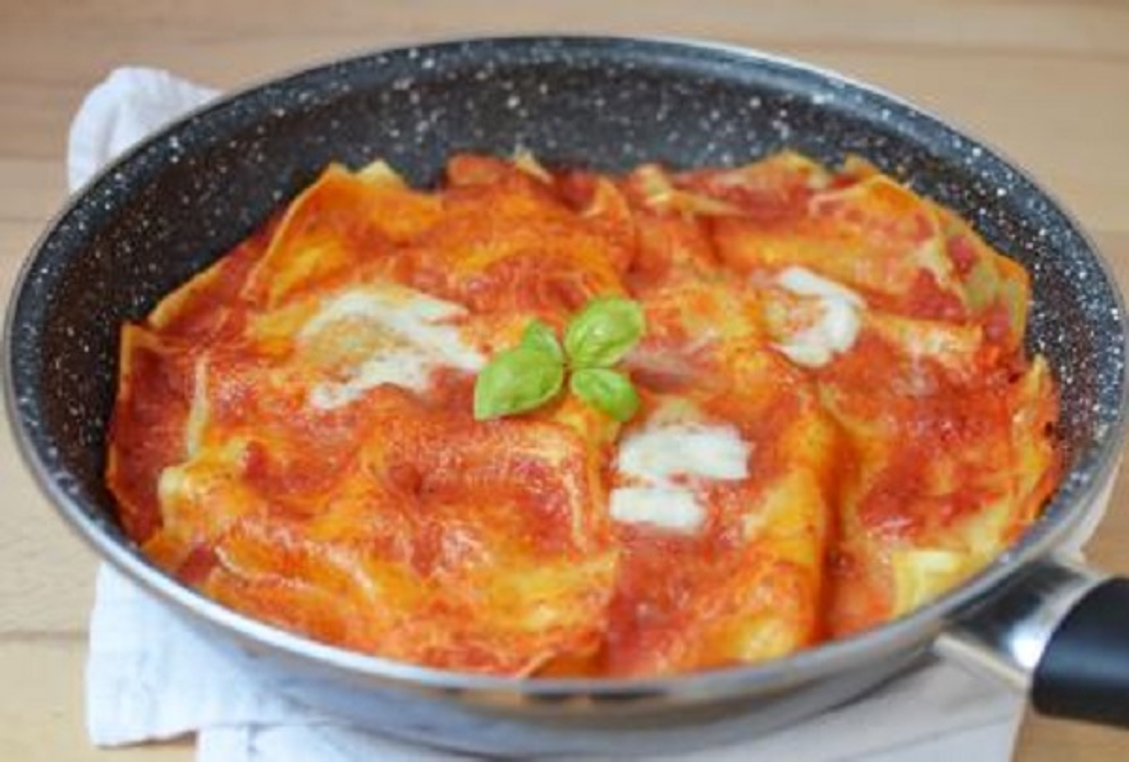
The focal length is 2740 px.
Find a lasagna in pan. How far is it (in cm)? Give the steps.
Pixel: (589, 416)
Edge pixels: (115, 431), (1049, 394)
Size in pixels = sqrt((1049 - 115)^2 + (431 - 394)^2) = 935 px
Actual size: about 23.7 cm
Depth = focal length * actual size / size in pixels = 2740 * 23.7 / 935 = 69.5 cm
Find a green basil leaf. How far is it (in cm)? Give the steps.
Pixel: (516, 382)
Edge pixels: (475, 401), (561, 364)
Size in pixels = sqrt((561 - 475)^2 + (401 - 364)^2) = 94 px
Actual size: about 2.3 cm
Depth = focal length * actual size / size in pixels = 2740 * 2.3 / 94 = 67.0 cm
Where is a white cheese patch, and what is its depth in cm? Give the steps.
Pixel: (399, 352)
Edge pixels: (300, 339), (458, 330)
Size in pixels = sqrt((458 - 300)^2 + (339 - 330)^2) = 158 px
Actual size: about 4.2 cm
Depth = focal length * actual size / size in pixels = 2740 * 4.2 / 158 = 72.8 cm
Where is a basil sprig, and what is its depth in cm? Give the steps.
Pixel: (576, 356)
Edge pixels: (475, 399), (644, 330)
Size in pixels = sqrt((644 - 475)^2 + (399 - 330)^2) = 183 px
Actual size: about 4.6 cm
Depth = focal length * actual size / size in pixels = 2740 * 4.6 / 183 = 68.9 cm
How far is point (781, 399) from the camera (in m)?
0.695
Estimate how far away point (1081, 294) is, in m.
0.711
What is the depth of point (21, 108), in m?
0.907
